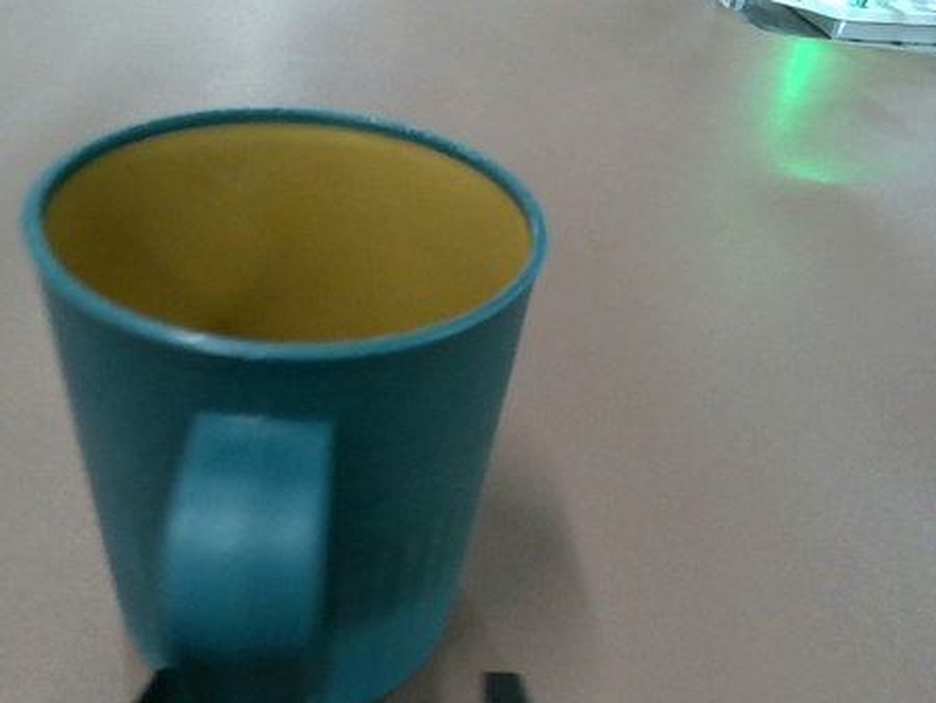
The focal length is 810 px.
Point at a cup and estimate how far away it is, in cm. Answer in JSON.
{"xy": [288, 293], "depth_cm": 17.3}
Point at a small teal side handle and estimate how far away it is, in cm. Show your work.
Location: (247, 526)
Edge pixels: (162, 622), (322, 629)
Size in the image = sqrt((322 - 162)^2 + (629 - 622)^2) = 160 px
Real size: about 1.9 cm
Depth = focal length * real size / size in the image = 810 * 1.9 / 160 = 9.6 cm
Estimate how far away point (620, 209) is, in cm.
36.9
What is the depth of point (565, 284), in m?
0.311
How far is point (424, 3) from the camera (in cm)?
63.5
